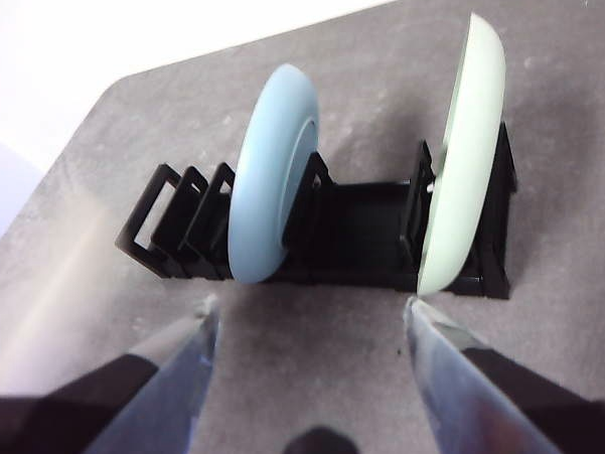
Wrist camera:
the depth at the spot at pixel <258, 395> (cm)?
41.0cm

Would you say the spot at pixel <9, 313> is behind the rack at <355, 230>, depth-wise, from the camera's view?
Yes

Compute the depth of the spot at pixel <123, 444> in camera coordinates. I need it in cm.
7.9cm

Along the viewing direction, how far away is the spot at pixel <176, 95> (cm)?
82.4cm

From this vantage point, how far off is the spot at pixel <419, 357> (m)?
0.118m

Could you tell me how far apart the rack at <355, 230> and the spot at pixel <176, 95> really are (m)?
0.518m

